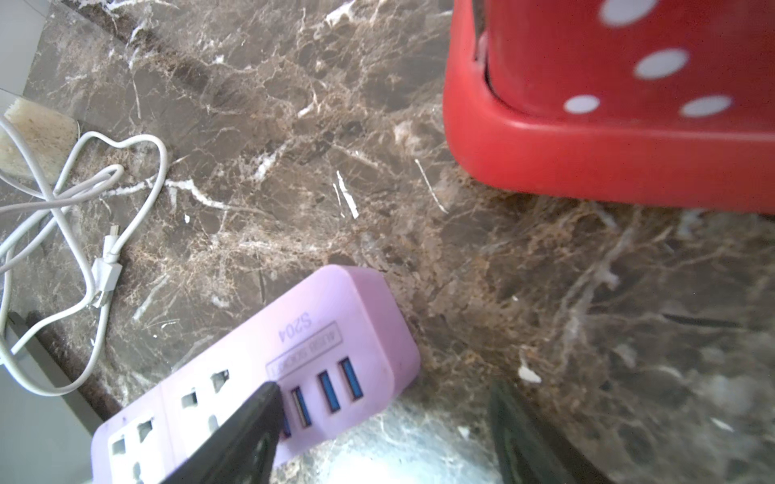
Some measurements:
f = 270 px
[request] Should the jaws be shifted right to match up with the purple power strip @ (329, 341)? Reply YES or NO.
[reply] NO.
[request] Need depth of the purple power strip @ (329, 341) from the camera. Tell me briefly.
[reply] Looks like 9.2 cm.
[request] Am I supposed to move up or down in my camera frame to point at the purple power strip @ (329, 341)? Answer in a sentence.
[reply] Nudge it up.
